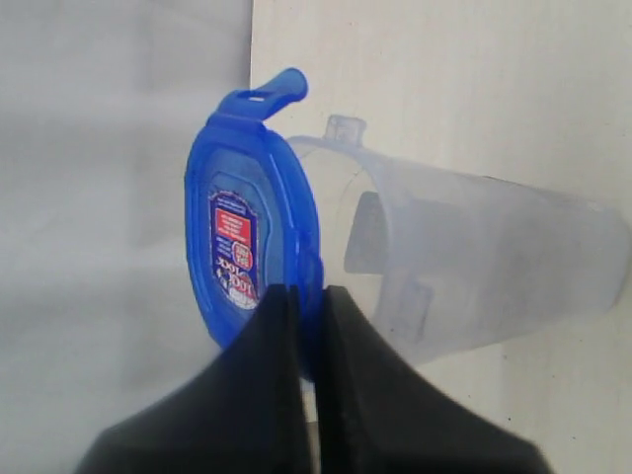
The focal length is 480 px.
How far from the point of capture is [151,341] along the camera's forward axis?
0.468m

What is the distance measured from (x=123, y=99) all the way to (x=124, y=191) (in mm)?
83

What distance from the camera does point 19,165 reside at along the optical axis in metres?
0.398

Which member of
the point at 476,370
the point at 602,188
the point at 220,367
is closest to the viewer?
the point at 220,367

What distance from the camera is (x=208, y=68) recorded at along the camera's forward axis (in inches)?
19.52

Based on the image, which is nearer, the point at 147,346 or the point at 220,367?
the point at 220,367

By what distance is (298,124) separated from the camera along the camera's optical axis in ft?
1.482

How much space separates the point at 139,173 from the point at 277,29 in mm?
193

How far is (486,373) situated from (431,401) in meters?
0.241

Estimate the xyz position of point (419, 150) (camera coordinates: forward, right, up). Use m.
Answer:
(0.331, 0.071, 0.044)

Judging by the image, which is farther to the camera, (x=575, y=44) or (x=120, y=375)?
(x=120, y=375)

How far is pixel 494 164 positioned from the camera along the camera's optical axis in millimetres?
283

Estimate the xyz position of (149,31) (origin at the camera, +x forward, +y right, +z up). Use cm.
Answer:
(45.8, -15.4, 17.2)

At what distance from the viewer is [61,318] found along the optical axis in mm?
420

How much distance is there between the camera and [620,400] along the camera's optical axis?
22.8cm

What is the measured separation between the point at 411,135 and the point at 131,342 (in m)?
0.318

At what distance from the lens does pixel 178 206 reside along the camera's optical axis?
1.581 ft

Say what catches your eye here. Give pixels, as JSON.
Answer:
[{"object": "tall clear plastic container", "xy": [475, 267]}]
